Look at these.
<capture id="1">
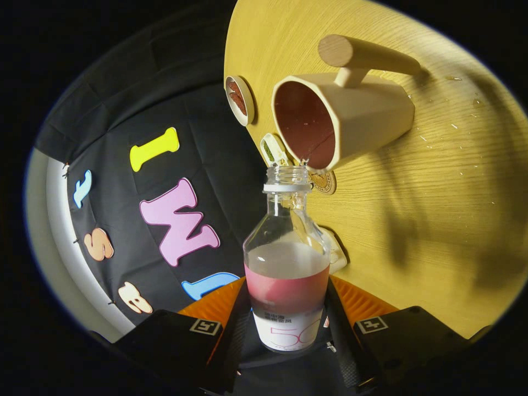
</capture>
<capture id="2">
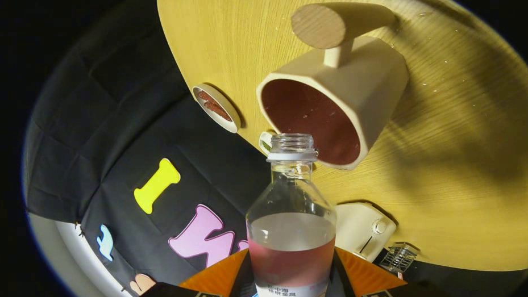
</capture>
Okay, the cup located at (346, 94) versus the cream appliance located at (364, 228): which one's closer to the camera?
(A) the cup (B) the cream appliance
A
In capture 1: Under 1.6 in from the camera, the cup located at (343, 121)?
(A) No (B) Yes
A
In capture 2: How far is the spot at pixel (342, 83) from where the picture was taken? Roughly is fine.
3 in
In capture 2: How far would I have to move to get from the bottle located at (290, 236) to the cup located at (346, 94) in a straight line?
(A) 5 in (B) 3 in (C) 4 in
C
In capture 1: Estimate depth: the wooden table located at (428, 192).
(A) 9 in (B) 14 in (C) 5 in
C
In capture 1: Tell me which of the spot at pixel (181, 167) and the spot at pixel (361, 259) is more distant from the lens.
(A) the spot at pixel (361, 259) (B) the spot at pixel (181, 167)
B
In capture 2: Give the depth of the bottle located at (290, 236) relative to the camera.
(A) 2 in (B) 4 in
B
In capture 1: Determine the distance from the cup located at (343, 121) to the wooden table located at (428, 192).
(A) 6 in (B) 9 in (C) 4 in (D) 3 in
A
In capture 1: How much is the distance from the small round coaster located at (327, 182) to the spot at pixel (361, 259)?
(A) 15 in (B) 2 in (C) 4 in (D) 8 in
D
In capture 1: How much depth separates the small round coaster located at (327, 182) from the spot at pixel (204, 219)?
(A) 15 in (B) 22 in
A
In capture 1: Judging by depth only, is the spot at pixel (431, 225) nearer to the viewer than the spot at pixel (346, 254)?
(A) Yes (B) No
A
